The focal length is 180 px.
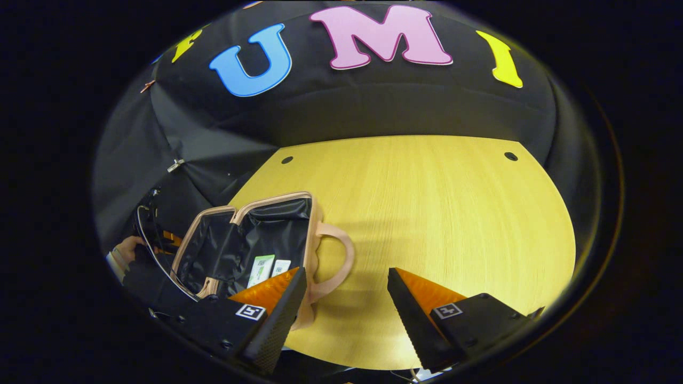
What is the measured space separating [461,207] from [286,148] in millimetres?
762

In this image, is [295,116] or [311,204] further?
[295,116]

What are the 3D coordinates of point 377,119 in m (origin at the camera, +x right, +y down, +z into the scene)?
(0.127, -0.319, 0.564)

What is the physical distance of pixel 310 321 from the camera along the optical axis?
0.228m

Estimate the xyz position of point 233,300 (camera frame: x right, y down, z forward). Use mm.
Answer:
(-65, 70, 68)

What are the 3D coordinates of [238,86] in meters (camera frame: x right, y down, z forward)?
(-0.395, -0.471, 0.429)

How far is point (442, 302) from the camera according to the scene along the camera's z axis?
0.241ft

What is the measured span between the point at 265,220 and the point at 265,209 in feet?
0.122

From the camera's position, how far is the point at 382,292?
25.7 centimetres

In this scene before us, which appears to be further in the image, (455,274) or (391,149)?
(391,149)

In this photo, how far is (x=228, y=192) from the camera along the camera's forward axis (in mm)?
723

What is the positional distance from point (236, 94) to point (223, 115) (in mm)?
166

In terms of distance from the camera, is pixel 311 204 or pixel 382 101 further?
pixel 382 101

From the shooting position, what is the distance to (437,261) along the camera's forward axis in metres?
0.269

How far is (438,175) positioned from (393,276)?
39.9 centimetres

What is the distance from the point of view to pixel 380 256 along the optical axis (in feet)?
1.024

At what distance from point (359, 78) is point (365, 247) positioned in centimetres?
54.7

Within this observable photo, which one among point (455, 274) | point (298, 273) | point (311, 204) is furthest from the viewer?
point (311, 204)

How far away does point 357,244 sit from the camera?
0.345m

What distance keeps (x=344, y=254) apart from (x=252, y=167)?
705mm

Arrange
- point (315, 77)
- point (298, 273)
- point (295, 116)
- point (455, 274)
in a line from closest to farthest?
point (298, 273) < point (455, 274) < point (315, 77) < point (295, 116)

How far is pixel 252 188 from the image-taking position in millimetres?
613

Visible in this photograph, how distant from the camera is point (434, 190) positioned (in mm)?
394
